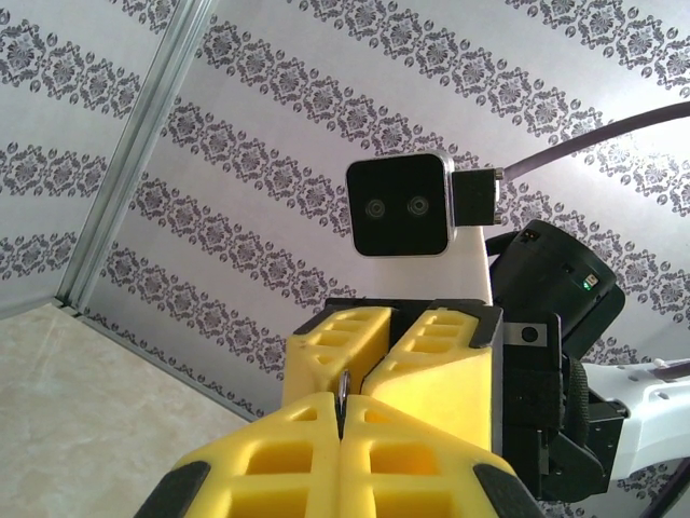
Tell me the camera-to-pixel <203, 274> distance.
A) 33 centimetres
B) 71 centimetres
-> B
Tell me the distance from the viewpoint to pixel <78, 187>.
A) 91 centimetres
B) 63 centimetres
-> B
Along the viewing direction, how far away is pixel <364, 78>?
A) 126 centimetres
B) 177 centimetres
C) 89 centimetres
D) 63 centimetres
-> D
